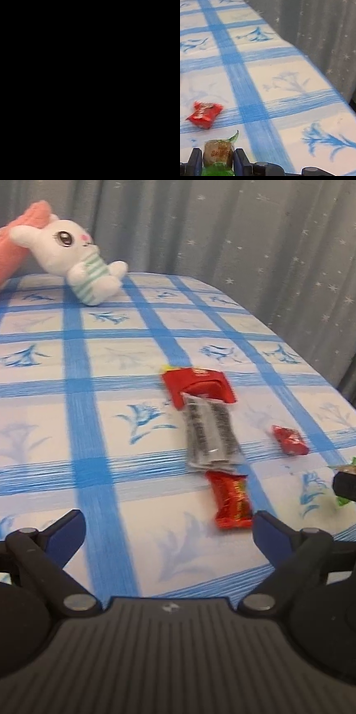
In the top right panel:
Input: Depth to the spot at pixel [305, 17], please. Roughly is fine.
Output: Along the camera's viewing axis, the spot at pixel [305, 17] is 98 centimeters out.
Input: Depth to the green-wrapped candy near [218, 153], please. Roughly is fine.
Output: Along the camera's viewing axis, the green-wrapped candy near [218, 153] is 13 centimeters out.
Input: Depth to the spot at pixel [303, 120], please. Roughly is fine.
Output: Along the camera's viewing axis, the spot at pixel [303, 120] is 24 centimeters out.
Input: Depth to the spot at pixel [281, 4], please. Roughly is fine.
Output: Along the camera's viewing axis, the spot at pixel [281, 4] is 81 centimeters out.
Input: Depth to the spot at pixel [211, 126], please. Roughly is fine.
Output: Along the camera's viewing axis, the spot at pixel [211, 126] is 22 centimeters out.
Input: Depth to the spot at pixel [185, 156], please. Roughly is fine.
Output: Along the camera's viewing axis, the spot at pixel [185, 156] is 19 centimeters out.
